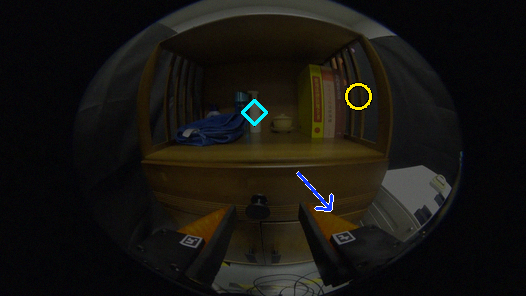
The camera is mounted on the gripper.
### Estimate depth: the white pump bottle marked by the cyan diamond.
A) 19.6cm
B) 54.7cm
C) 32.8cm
B

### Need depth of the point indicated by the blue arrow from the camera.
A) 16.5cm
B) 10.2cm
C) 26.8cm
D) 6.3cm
C

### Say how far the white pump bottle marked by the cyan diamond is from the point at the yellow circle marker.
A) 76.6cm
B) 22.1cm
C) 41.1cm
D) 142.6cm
C

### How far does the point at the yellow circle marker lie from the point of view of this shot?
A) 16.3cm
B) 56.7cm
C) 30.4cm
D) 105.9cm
C

